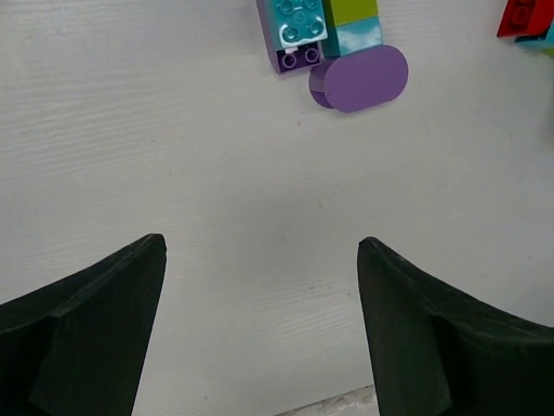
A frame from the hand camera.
camera range to the spot at x=458, y=178 (metres)	0.365
the spot at x=310, y=221 camera depth (metres)	0.339
distance from camera to the spot at x=437, y=137 (metres)	0.347
measured depth of the spot at x=220, y=152 (metres)	0.304
true distance the spot at x=426, y=349 to the spot at x=458, y=178 (metres)	0.315
farthest of the spot at x=272, y=169 and the spot at x=426, y=349	spot at x=272, y=169
